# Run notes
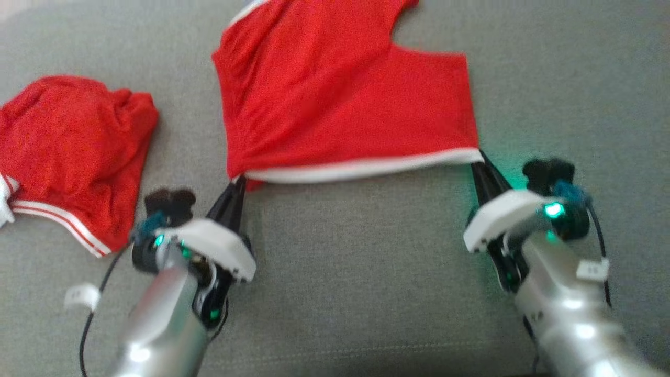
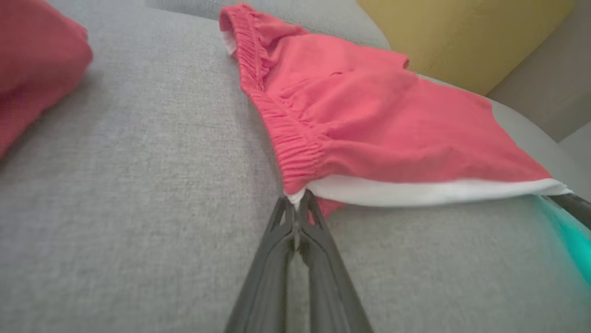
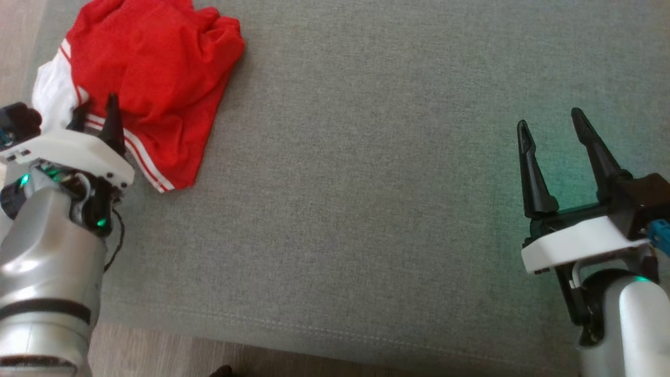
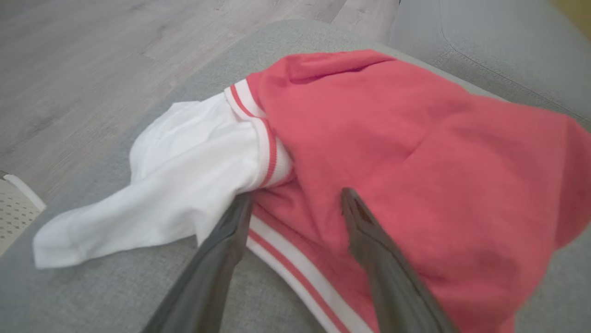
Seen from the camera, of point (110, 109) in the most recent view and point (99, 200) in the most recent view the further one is point (110, 109) in the most recent view.
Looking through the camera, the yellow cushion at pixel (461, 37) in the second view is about 49.1 centimetres away.
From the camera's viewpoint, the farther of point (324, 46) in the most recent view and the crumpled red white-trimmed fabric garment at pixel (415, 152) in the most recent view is point (324, 46) in the most recent view.
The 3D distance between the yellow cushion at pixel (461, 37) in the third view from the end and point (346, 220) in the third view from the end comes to 60.6 centimetres.
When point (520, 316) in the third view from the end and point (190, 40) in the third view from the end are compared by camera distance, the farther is point (190, 40) in the third view from the end.
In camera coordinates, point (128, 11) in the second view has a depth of 20.0 centimetres.
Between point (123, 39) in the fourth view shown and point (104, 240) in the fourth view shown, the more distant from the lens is point (123, 39) in the fourth view shown.
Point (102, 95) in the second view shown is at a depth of 12.6 centimetres.
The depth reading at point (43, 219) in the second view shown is 8.3 centimetres.
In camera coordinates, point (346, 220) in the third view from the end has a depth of 12.9 centimetres.
